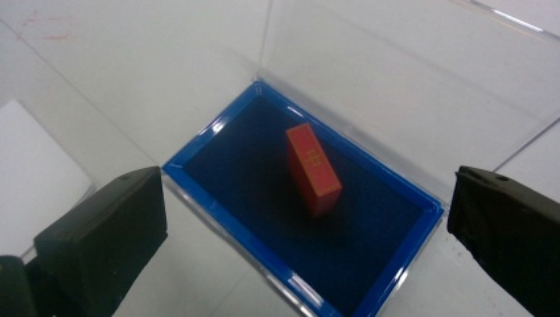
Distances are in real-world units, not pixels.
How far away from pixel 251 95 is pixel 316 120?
0.146 ft

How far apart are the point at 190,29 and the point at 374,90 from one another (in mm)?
153

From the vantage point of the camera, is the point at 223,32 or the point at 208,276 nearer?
the point at 208,276

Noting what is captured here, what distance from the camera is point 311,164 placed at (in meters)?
0.115

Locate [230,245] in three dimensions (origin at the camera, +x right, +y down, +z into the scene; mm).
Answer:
(-27, 49, 160)

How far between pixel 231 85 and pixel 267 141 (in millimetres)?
64

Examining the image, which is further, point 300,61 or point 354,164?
point 300,61

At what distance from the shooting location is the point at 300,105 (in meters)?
0.180

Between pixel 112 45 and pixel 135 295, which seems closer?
pixel 135 295

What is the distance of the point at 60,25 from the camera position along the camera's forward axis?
0.242m

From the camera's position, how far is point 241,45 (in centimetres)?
22.2

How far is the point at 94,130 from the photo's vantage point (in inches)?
7.75

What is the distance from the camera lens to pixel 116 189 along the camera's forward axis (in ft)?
0.244

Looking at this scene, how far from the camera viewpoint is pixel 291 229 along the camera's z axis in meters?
0.147

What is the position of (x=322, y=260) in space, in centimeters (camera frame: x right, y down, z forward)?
(2.1, 5.0, 14.0)

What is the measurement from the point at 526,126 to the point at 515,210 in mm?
155

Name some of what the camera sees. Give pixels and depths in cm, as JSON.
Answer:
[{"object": "small red block", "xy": [312, 169], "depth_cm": 11.4}, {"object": "blue tray", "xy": [218, 130], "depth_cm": 17.3}]

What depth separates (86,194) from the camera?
0.176m
